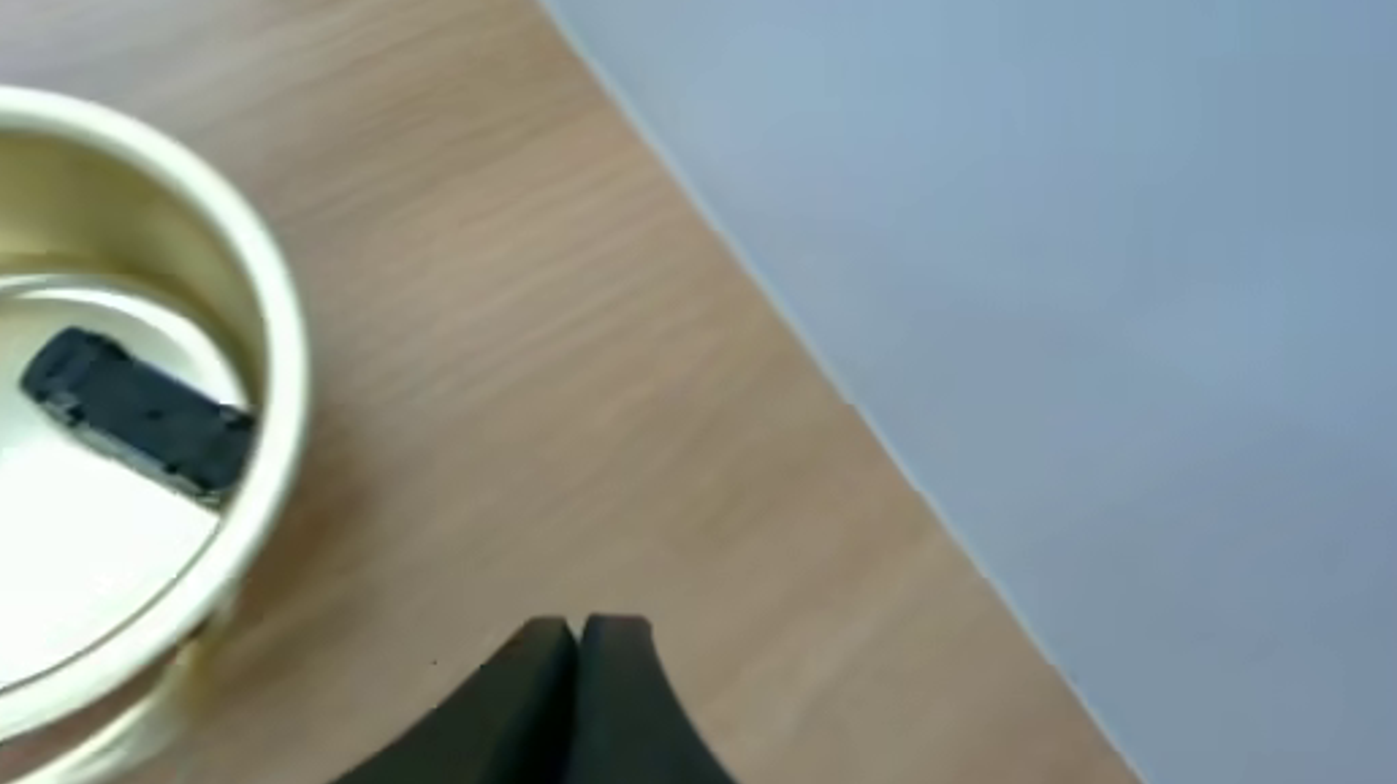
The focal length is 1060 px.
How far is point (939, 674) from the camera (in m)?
0.333
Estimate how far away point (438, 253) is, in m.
0.352
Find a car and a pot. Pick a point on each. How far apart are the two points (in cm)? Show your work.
Car: at (136, 410), depth ≈ 28.9 cm
Pot: at (23, 421), depth ≈ 29.8 cm
Gap in the image plane ≈ 3.8 cm
Depth gap = 29.8 - 28.9 = 0.9 cm
Total distance = √(gap in the image plane² + depth gap²) = √(3.8² + 0.9²) = 3.9 cm
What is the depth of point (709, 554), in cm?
33.2
